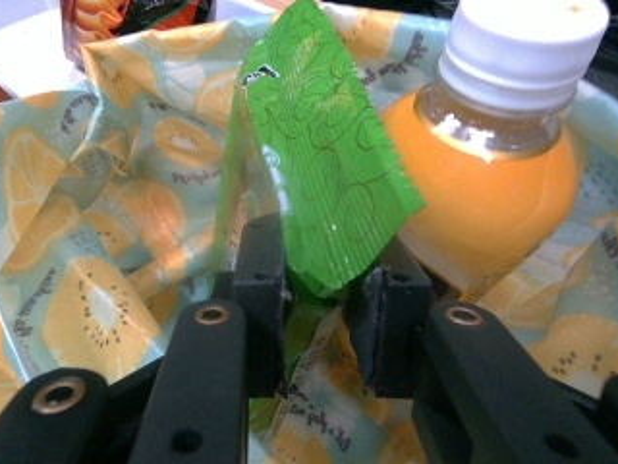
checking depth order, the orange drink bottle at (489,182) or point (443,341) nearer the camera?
point (443,341)
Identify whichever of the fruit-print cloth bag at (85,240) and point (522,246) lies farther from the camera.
fruit-print cloth bag at (85,240)
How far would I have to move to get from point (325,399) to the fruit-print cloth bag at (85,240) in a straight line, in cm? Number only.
12.2
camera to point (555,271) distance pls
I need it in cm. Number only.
18.1
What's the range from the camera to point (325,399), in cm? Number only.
18.6
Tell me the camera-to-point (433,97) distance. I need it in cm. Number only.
11.0
